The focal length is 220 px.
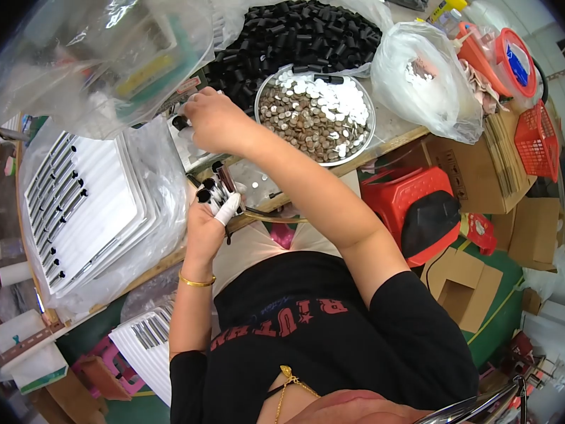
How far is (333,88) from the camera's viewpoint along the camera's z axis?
1.215 ft

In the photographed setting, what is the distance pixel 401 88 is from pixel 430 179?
406 millimetres

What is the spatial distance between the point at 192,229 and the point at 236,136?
0.138m

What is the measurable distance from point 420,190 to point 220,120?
2.086 ft

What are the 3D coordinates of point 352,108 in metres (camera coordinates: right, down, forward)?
(0.136, -0.205, 0.381)

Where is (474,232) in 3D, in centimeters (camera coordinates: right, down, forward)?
(118.8, 11.2, 96.1)

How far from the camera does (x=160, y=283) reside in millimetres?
679

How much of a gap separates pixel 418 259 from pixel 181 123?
28.53 inches

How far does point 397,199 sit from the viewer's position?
598 millimetres

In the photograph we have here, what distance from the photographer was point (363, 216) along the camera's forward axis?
0.271 m

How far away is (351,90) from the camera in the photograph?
37.9 cm

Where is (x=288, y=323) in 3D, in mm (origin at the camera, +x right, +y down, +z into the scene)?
(8, 143, 257)

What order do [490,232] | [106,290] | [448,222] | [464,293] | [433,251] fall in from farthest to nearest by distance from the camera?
[490,232] > [464,293] > [433,251] > [448,222] > [106,290]

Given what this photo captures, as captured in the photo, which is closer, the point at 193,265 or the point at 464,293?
the point at 193,265

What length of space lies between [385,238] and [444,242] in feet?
1.760

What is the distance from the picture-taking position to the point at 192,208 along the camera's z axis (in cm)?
28.0

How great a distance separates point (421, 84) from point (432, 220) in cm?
38.5

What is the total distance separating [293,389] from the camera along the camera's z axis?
0.580 feet

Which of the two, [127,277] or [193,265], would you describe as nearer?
[193,265]

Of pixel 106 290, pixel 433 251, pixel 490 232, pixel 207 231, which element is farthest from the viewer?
pixel 490 232

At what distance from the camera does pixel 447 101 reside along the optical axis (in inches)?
13.54

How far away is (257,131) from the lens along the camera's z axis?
0.760 feet
